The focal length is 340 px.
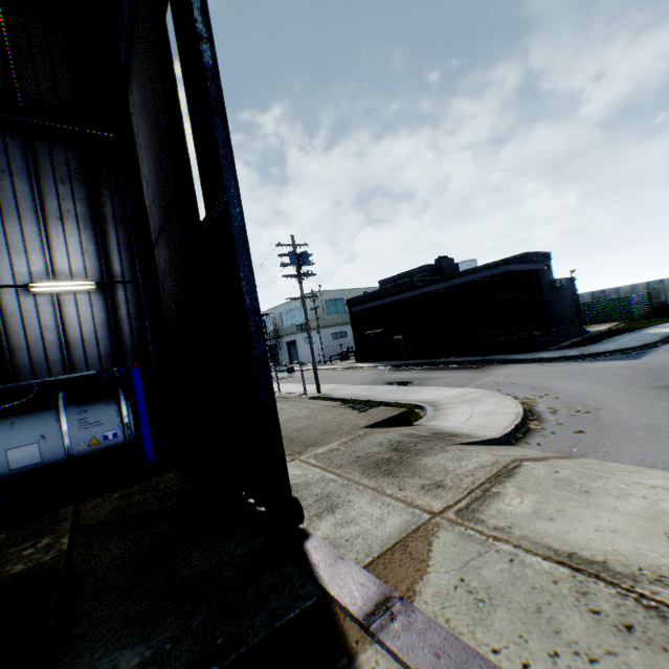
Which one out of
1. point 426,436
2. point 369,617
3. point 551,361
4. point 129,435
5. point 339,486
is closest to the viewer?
point 369,617

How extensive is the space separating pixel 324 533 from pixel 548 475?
3635 millimetres

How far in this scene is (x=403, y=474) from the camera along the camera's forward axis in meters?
6.26

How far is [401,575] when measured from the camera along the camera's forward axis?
375 centimetres

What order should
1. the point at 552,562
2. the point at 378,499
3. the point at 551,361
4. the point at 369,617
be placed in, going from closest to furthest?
1. the point at 369,617
2. the point at 552,562
3. the point at 378,499
4. the point at 551,361

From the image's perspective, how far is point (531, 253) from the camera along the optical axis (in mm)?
25360

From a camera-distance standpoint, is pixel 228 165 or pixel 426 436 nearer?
pixel 228 165

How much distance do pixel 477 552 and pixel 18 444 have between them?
33.6ft

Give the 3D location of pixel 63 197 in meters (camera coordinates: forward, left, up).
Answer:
(11.01, 8.88, 4.49)

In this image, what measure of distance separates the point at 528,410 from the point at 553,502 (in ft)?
23.4

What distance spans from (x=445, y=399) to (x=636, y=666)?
1138 centimetres

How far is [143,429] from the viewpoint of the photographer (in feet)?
31.5

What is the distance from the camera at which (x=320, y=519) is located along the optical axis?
5.20 m

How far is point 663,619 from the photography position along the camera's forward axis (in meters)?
2.75

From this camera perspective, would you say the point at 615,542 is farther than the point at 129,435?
No

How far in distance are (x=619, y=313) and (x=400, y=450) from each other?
36639 millimetres

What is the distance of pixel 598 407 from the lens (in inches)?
396

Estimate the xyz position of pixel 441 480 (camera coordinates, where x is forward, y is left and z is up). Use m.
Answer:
(5.81, -1.86, -2.53)

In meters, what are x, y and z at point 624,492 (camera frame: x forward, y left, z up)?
(4.54, -3.95, -2.15)

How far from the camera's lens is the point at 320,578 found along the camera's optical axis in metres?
3.85

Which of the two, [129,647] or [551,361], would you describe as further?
[551,361]

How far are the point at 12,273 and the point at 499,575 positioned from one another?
47.3 ft

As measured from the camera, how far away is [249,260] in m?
4.89
